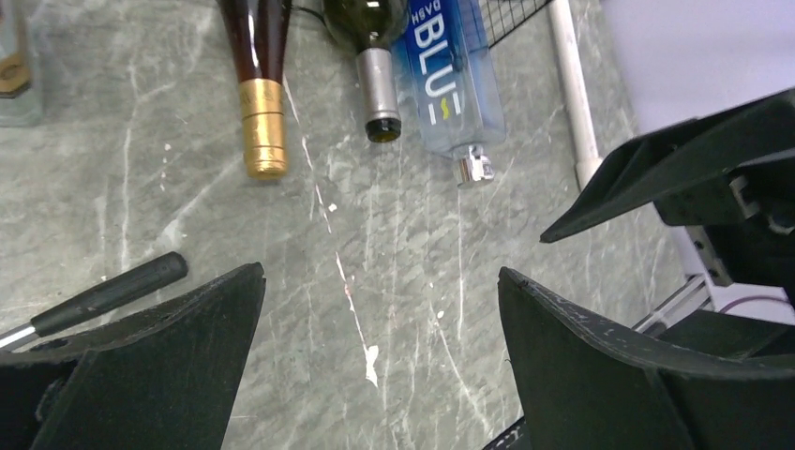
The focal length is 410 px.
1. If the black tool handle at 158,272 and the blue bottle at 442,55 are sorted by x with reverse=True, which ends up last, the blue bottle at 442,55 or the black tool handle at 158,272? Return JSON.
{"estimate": "the black tool handle"}
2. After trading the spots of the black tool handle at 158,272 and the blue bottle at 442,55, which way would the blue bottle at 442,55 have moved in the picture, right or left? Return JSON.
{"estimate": "left"}
